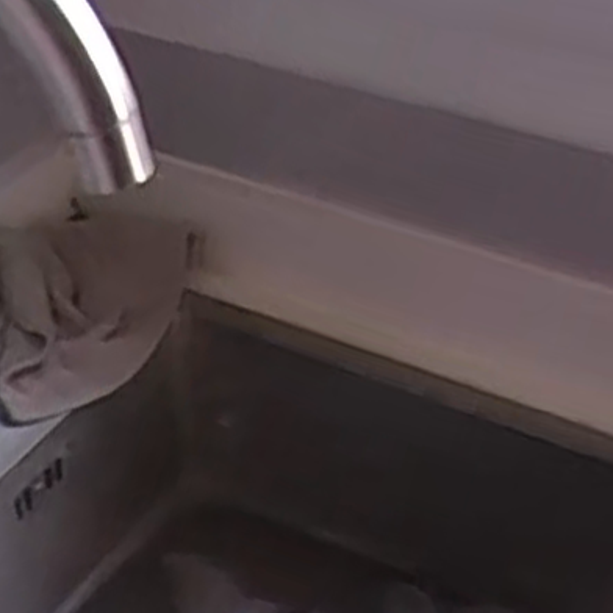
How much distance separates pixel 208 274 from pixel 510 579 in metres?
0.271

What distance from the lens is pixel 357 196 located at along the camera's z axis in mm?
713

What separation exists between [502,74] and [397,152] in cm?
8.5

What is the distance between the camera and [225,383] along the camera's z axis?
73.6 cm

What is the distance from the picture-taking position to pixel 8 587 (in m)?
0.643

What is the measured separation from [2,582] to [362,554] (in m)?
0.244

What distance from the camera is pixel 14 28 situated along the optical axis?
0.321m

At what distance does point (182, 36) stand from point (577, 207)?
0.256 m

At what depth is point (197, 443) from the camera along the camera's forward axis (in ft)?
2.505

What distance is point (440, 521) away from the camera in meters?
0.715

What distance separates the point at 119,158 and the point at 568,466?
1.282ft

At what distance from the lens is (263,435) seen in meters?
0.746

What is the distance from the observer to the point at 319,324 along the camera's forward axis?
0.723m

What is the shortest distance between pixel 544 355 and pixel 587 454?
68 millimetres

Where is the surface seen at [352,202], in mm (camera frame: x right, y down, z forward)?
(27, -63, 716)

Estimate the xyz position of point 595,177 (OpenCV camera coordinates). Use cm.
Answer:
(15.2, -6.7, 63.4)

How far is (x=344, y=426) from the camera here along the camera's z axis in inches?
28.28

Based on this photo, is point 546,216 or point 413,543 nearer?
point 546,216

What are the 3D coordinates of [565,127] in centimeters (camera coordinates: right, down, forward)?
(13.3, -9.1, 62.4)
